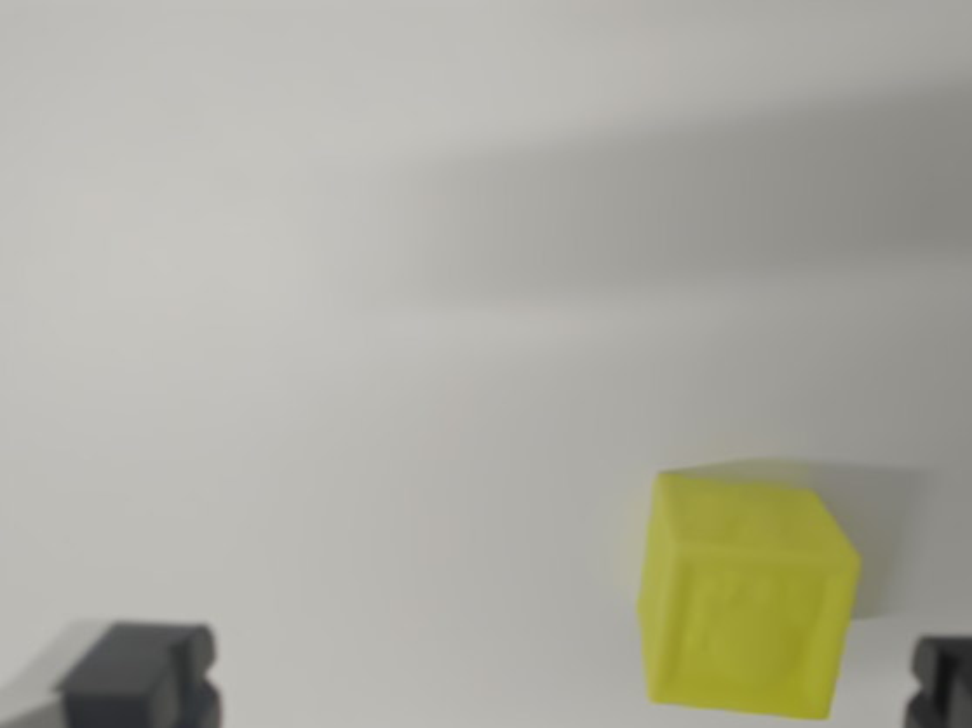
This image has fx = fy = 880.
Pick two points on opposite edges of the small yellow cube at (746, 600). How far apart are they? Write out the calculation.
True size ≈ 7.2 cm
Edge pixels: (732, 709), (762, 485)
Size in the image = √((762 − 732)² + (709 − 485)²) = 226 px
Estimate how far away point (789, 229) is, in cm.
27.3
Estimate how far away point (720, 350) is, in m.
0.285
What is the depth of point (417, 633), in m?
0.320
